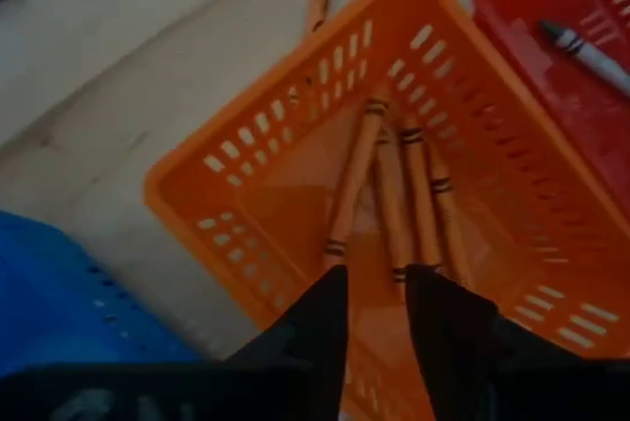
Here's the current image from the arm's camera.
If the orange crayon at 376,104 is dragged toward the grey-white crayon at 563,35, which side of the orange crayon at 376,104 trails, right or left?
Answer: left
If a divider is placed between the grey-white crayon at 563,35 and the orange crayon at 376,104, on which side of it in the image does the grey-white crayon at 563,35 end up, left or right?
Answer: right
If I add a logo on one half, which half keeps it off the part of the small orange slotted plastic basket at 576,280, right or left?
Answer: left
